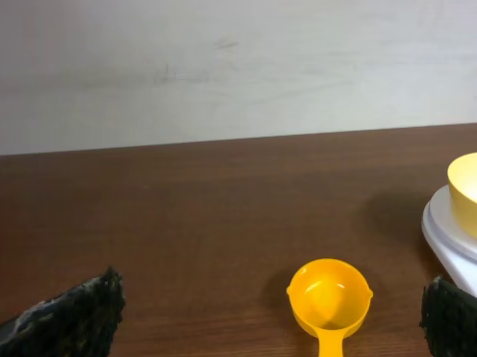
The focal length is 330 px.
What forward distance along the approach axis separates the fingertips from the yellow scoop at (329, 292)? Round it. 14 cm.
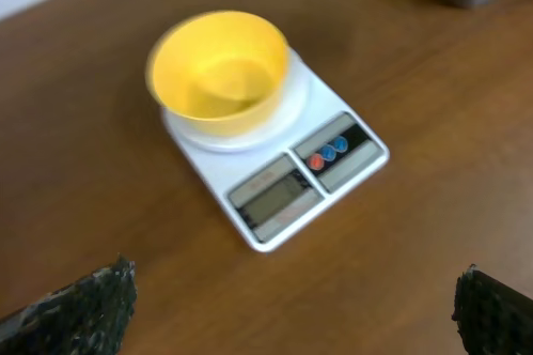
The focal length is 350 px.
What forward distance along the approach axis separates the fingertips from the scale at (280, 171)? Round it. 21 cm.
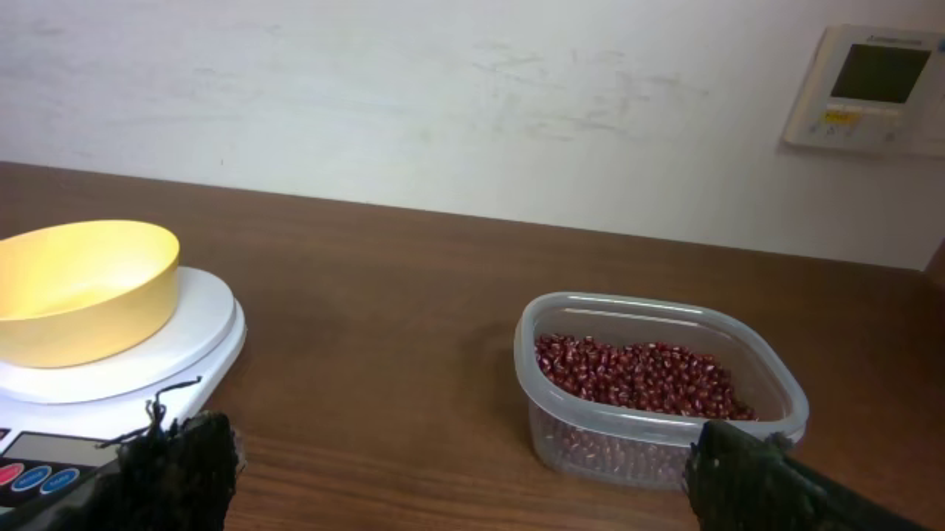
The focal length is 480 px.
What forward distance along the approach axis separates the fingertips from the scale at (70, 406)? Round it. 14 cm.
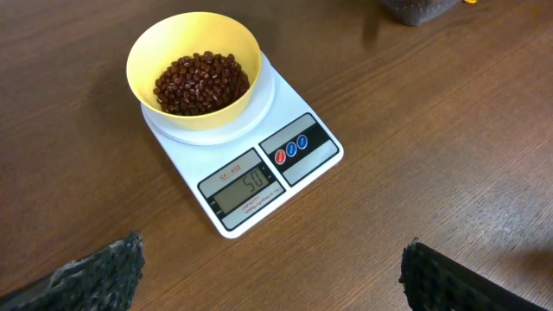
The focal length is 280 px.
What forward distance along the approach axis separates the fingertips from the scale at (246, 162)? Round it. 18 cm.
